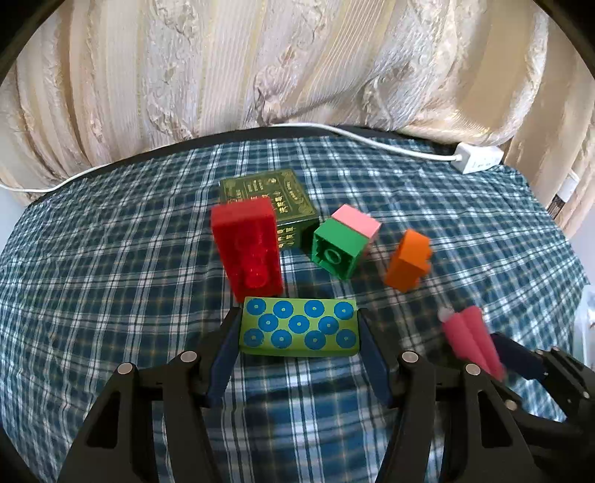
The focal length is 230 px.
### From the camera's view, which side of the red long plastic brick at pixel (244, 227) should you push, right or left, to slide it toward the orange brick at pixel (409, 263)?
left

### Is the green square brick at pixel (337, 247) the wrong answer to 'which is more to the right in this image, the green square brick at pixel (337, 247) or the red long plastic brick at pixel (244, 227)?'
no

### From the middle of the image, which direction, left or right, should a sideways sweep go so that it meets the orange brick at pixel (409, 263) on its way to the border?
right

